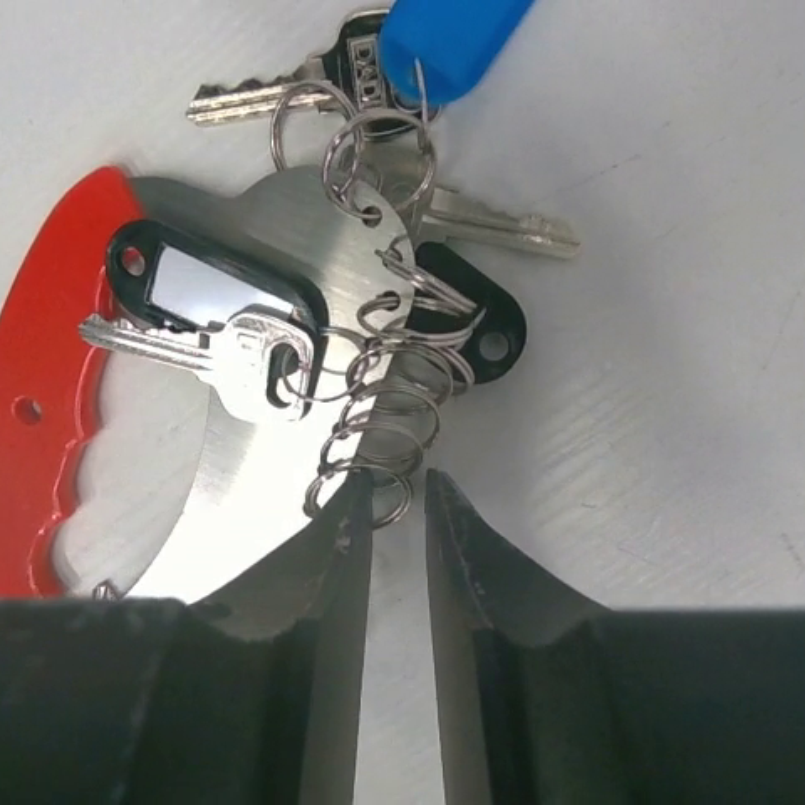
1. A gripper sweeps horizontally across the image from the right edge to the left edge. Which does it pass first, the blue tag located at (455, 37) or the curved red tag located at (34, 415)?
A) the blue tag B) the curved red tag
A
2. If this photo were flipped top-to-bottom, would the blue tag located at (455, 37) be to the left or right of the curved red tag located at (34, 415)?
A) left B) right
B
